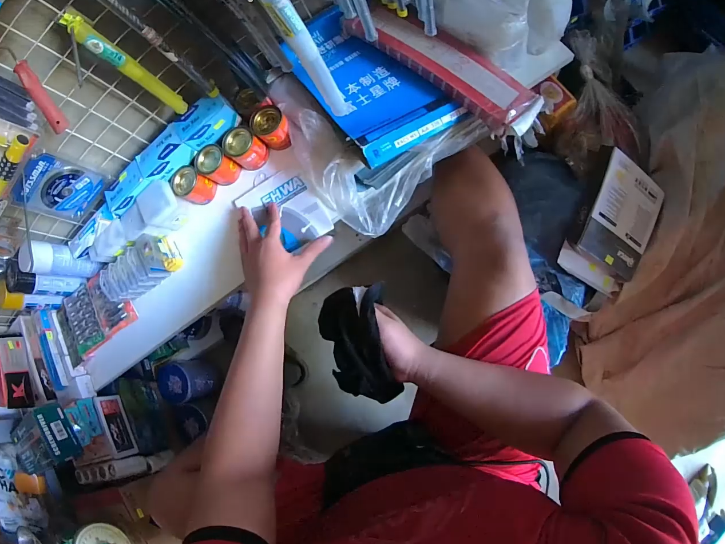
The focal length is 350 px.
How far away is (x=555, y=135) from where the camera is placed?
0.564 metres

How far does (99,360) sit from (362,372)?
60.1 centimetres

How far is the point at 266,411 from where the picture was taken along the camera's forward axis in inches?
15.96

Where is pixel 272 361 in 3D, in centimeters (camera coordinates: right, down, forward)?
(-11.6, 11.9, 44.5)

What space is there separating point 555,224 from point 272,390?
0.542m

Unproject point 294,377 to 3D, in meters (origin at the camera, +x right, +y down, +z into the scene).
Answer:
(-0.164, 0.264, 0.845)

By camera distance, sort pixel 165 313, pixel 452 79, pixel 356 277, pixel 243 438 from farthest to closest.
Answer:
pixel 356 277 → pixel 165 313 → pixel 452 79 → pixel 243 438

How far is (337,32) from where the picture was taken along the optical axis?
1.678 feet

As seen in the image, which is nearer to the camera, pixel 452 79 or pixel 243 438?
pixel 243 438

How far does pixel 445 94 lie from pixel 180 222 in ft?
1.609

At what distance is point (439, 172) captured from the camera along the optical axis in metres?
0.633

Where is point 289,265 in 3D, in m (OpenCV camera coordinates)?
(-0.103, -0.009, 0.492)

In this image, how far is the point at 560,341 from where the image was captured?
0.554 metres

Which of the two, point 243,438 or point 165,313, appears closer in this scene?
point 243,438

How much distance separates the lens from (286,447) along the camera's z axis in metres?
0.800

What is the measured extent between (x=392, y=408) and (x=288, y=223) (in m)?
0.526

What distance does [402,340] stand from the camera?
17.05 inches

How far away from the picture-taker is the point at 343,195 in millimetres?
500

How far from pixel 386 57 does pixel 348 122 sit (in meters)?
0.142

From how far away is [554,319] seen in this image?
56.5cm

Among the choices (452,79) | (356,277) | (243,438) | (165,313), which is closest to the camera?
(243,438)

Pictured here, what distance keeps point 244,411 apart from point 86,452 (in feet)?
1.851

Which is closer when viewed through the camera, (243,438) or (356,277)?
(243,438)
